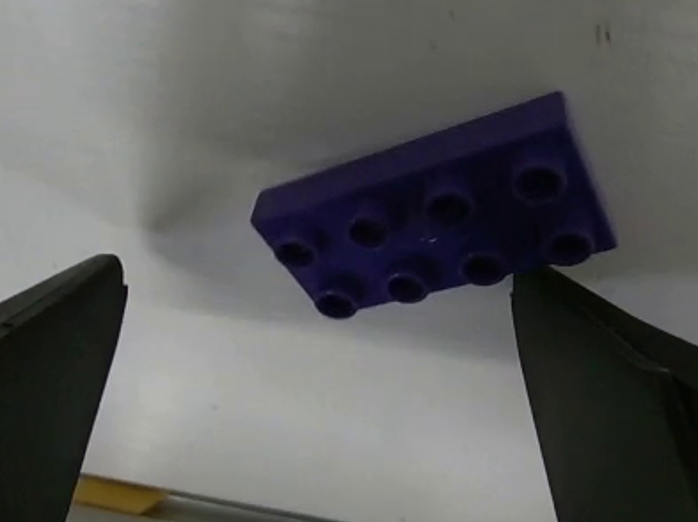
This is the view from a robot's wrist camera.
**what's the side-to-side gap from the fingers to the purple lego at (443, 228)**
right: 24 millimetres

